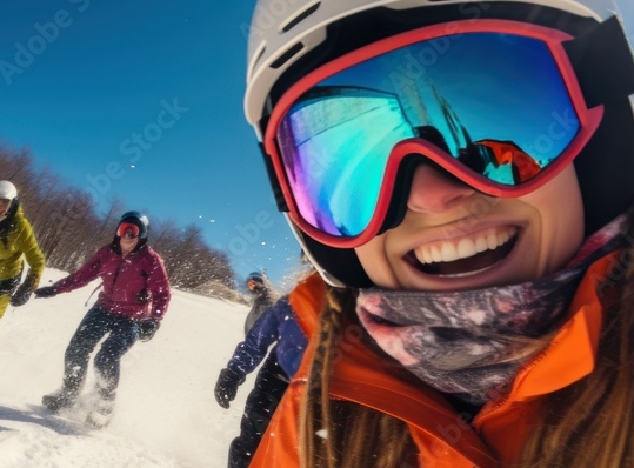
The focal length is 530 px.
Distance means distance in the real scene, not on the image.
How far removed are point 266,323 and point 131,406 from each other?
10.2ft

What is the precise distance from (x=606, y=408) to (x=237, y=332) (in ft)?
57.2

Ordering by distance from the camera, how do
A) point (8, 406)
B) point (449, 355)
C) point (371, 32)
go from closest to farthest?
1. point (449, 355)
2. point (371, 32)
3. point (8, 406)

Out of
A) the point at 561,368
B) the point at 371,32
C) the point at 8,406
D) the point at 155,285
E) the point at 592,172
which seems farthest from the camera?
the point at 155,285

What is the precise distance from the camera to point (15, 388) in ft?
19.5

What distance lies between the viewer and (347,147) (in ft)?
4.84

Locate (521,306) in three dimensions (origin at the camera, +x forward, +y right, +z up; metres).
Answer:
(1.03, 0.42, -0.15)

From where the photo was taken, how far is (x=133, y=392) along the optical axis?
23.2 ft

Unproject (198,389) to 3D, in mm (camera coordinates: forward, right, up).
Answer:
(7787, -1664, -2246)

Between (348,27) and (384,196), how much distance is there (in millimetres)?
530

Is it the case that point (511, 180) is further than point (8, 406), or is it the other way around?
point (8, 406)

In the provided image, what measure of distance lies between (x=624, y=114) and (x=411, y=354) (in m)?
0.83

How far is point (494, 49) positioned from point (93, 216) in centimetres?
6252

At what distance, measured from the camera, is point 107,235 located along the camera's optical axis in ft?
177

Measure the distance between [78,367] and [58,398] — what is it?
1.11 ft

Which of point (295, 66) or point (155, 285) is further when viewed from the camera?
point (155, 285)

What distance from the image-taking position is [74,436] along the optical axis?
13.4ft

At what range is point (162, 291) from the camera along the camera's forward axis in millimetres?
6125

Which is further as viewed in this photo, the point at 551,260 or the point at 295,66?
the point at 295,66

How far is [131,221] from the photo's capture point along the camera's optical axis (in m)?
6.21

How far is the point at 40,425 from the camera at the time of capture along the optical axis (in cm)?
432

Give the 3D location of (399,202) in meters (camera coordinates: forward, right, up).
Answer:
(1.37, 0.22, 0.08)

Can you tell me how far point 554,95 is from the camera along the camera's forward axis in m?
1.29
